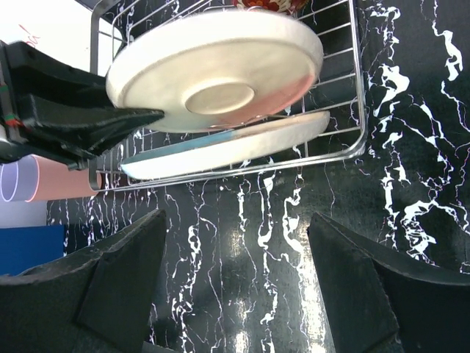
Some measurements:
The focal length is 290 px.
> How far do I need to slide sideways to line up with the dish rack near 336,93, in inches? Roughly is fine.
5 inches right
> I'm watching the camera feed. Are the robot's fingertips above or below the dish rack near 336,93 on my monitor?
below
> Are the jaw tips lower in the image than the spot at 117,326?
no
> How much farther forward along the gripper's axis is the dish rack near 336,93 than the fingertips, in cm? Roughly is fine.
22 centimetres
